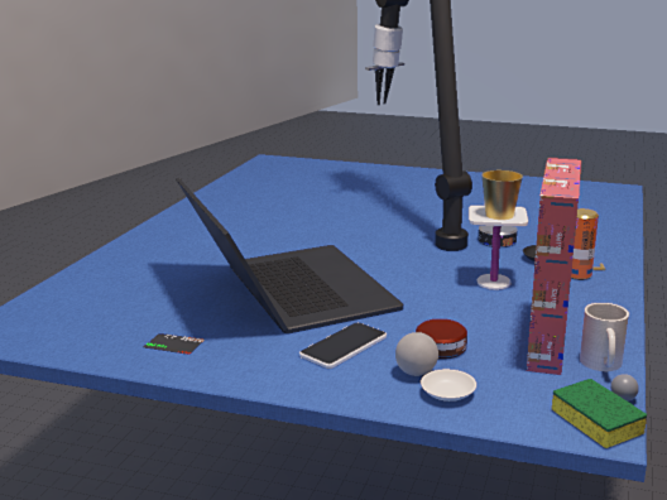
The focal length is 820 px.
Say the depth of the surface at (508, 200). Roughly is fine. Say it as you would aloud. Five feet.
Say the depth of the box at pixel (553, 265). Roughly is fine. Say it as you would aloud. Four feet.
Say the depth of the surface at (377, 33). Roughly is fine. Say it as you would aloud. Six feet.
Say the depth of the can at pixel (505, 236). Roughly is fine. Say it as you would aloud. Six feet.
Say the depth of the cup at pixel (500, 193). Roughly is fine. Say it as you would aloud. Five feet.
Say the depth of the mug at pixel (604, 336). Roughly is fine. Say it as you would aloud. Four feet.
What's the depth to the surface at (77, 322)? Roughly is fine. Say it as you would aloud. Five feet.
